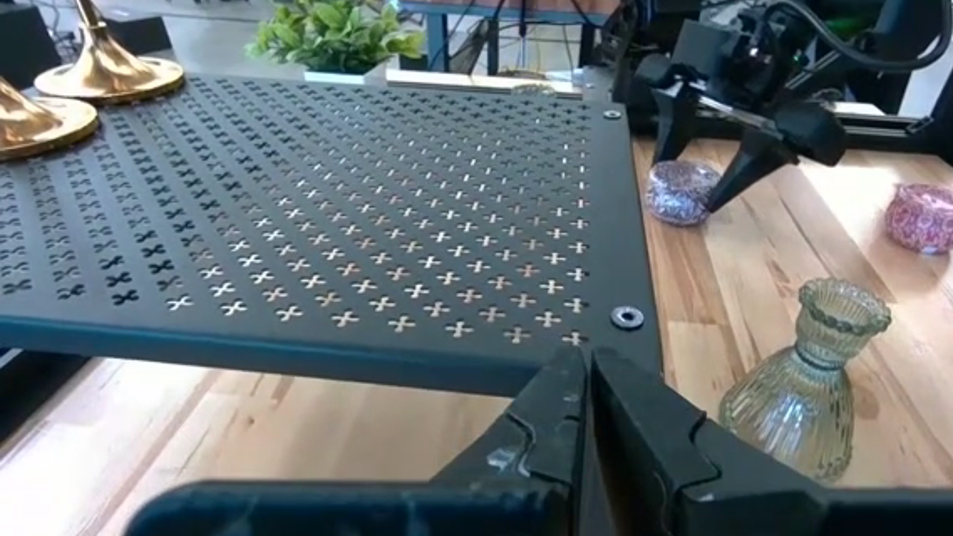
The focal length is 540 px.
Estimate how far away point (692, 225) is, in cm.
48.7
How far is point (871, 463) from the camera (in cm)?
28.9
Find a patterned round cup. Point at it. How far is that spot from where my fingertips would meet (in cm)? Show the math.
Where the fingertips would meet: at (590, 384), depth ≈ 11.0 cm
Patterned round cup: at (932, 216), depth ≈ 45.1 cm
Ahead = object depth − fingertip depth = 45.1 − 11.0 = 34.1 cm
Right of the fingertips ≈ 31.9 cm
Down from the fingertips ≈ -8.0 cm
Distance = √(ahead² + right² + down²) = √(34.1² + 31.9² + (-8.0)²) = 47.4 cm
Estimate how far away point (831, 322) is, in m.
0.243
